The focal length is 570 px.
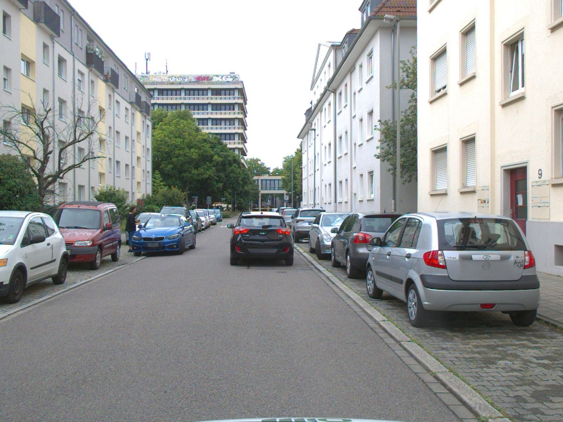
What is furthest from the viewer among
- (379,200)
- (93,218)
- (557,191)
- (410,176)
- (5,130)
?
(5,130)

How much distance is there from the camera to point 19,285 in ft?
32.6

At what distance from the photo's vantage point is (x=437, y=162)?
65.6ft

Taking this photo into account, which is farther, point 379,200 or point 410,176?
point 379,200

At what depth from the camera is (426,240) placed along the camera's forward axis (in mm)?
7554

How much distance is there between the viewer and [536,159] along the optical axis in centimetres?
1264

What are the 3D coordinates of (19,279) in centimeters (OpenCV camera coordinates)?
(-458, 114, 989)

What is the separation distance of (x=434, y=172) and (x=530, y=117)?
277 inches

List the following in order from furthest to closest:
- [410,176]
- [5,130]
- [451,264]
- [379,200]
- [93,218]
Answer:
1. [5,130]
2. [379,200]
3. [410,176]
4. [93,218]
5. [451,264]

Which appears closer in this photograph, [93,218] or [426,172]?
[93,218]

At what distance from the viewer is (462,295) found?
23.3 feet

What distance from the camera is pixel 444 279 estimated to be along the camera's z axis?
7153mm

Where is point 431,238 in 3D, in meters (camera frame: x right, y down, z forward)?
(1.93, 0.34, 7.34)

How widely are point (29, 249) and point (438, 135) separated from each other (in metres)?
13.7

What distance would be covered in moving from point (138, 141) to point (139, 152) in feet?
5.42

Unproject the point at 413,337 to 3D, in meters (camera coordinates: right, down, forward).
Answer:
(1.59, 1.45, 6.85)

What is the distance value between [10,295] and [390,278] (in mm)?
6306

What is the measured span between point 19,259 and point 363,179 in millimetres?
24522

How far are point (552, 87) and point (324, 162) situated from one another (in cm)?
3686

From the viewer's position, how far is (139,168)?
64603 millimetres

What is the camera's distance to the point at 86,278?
535 inches

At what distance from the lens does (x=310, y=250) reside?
21.3m
